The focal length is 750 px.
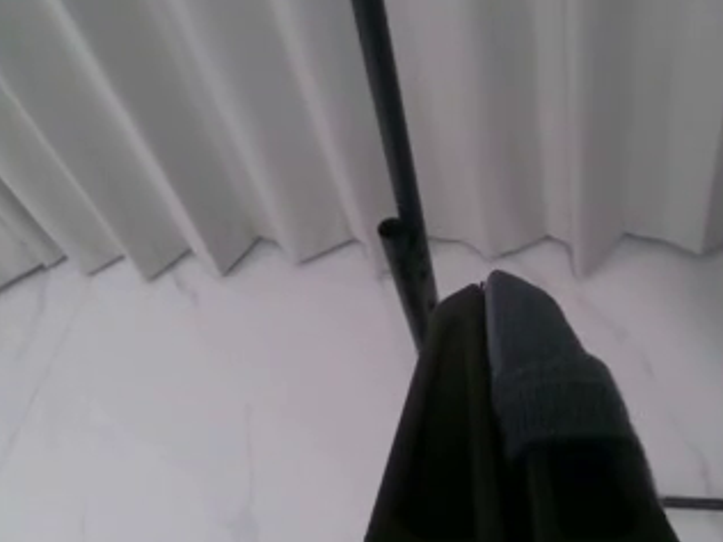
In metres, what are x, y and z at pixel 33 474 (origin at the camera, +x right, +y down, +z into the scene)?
(-0.620, 0.389, 1.431)

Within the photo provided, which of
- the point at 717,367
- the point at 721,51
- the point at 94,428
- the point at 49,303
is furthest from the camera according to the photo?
the point at 49,303

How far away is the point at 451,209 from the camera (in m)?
1.52

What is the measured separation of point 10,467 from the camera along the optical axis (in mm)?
1449

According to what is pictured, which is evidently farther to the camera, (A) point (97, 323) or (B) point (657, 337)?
(A) point (97, 323)

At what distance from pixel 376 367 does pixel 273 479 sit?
286mm

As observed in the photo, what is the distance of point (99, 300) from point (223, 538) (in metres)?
0.67

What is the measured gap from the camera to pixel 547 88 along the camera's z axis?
4.135ft

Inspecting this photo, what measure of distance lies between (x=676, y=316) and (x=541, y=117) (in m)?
0.45

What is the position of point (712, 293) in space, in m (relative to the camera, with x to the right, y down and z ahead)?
(0.671, 0.043, 1.369)

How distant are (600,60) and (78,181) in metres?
1.00

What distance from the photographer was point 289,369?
147.1 cm

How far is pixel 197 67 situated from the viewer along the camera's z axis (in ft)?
4.37

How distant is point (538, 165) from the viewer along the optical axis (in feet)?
4.65

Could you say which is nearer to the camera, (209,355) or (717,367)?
(717,367)

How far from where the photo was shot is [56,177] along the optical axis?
1.56 meters

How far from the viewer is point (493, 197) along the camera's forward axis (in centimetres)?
143.4

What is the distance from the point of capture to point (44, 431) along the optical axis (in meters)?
1.49

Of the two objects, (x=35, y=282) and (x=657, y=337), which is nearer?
(x=657, y=337)

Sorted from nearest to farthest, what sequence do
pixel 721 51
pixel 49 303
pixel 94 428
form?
pixel 721 51 < pixel 94 428 < pixel 49 303

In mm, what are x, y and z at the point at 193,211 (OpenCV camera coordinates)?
(-337, -117, 1549)

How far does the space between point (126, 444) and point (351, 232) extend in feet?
2.06

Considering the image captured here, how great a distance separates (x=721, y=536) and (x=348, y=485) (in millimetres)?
619
